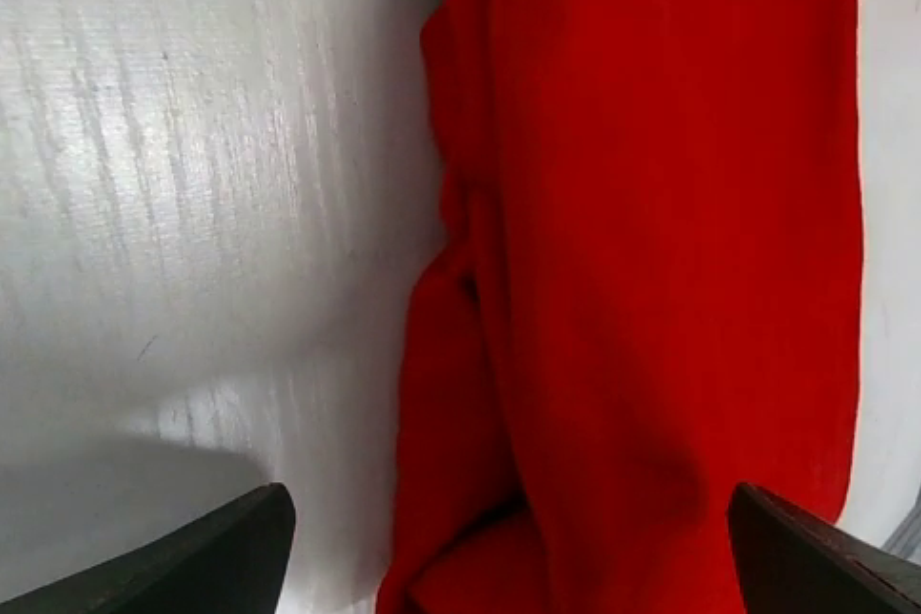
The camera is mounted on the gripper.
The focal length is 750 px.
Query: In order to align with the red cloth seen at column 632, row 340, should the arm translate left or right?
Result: right
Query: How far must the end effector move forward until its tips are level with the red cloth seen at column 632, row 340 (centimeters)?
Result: ~1.9 cm
